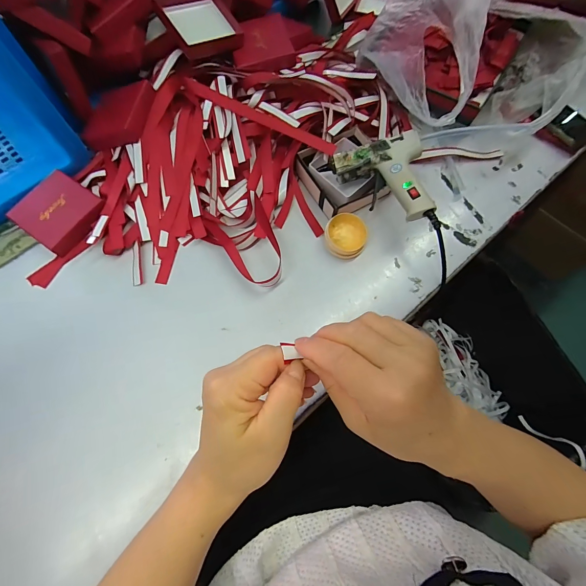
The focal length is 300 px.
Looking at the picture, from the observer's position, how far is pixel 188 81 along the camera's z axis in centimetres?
41.8

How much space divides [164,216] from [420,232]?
13.68 inches

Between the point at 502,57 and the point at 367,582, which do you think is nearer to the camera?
the point at 367,582

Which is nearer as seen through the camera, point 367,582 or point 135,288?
point 367,582

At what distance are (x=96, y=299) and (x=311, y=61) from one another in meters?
0.477

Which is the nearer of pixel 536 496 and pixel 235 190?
pixel 536 496

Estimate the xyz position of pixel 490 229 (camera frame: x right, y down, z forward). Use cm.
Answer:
(27.0, -8.6, 41.6)

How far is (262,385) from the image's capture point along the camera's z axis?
0.188m

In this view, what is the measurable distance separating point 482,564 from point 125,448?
0.355 m

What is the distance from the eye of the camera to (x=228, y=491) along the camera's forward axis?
0.182 metres

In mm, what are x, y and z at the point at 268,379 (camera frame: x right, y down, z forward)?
(-15, 54, 191)

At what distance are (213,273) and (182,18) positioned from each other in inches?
14.82

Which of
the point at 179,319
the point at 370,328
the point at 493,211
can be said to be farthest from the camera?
the point at 493,211

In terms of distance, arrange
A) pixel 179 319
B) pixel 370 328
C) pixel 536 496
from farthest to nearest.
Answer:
1. pixel 179 319
2. pixel 536 496
3. pixel 370 328

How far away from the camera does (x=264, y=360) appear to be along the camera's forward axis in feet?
0.629

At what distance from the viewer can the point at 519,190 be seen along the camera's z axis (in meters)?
0.441

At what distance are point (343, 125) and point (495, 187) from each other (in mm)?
238

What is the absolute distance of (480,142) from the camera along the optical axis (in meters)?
0.461

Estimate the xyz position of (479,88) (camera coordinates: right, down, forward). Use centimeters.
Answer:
(27.9, -30.5, 45.4)

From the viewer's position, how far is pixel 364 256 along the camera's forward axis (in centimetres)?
40.5

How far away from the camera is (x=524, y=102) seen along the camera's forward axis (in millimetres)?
451

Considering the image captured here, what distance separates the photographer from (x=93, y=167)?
0.434 meters

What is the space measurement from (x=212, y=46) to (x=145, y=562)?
22.71 inches
